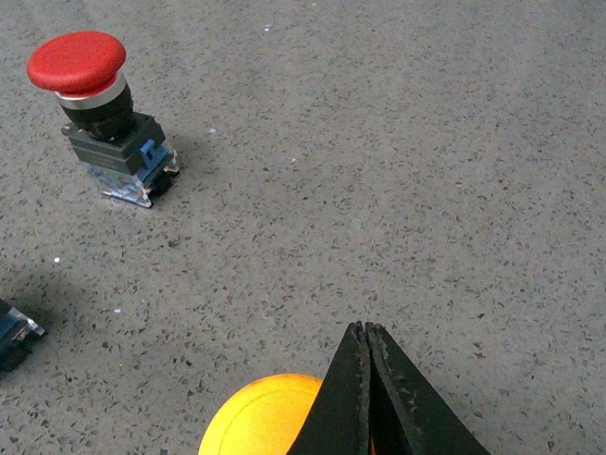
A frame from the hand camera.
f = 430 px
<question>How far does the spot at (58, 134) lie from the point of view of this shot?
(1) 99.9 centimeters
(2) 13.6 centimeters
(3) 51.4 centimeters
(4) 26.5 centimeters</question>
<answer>4</answer>
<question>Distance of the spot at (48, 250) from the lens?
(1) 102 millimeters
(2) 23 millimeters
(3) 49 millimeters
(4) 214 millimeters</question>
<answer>4</answer>
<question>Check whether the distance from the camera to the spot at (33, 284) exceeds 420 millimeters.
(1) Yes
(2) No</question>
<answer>2</answer>
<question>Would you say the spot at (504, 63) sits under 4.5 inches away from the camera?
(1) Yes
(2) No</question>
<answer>2</answer>
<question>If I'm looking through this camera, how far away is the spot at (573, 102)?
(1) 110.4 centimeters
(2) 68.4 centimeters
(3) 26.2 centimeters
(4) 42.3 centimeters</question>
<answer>3</answer>
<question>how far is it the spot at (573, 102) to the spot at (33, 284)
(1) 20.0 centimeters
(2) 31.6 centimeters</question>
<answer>2</answer>
